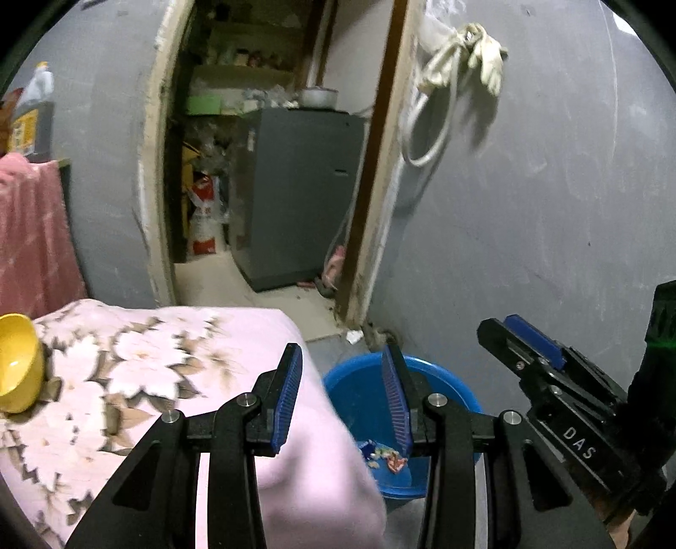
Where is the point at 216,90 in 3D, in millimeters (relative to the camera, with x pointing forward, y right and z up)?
(1267, -854, 1343)

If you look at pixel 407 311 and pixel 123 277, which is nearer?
pixel 123 277

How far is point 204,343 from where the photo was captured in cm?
26.0

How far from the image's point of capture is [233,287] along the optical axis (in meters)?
1.24

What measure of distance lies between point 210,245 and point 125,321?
4.354ft

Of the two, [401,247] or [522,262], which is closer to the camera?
[522,262]

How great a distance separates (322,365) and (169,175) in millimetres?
1205

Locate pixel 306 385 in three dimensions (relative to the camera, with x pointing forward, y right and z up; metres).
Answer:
(0.261, -0.035, -0.108)

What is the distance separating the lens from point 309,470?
6.99 inches

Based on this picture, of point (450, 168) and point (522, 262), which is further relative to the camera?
point (450, 168)

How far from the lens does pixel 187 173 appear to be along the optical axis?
119.2 cm

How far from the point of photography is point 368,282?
3.292 feet

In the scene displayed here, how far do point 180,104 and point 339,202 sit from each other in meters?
1.04

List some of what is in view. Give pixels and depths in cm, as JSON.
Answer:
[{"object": "floral blanket", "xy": [169, 351], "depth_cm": 23.5}, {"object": "scuffed grey wall", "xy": [549, 190], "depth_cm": 44.9}, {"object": "grey metal refrigerator", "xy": [296, 190], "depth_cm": 103.8}]

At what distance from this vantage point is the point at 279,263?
47.28 inches

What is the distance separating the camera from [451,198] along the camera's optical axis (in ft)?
2.39

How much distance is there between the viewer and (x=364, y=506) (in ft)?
0.52

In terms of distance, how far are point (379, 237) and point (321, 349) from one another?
0.48 metres
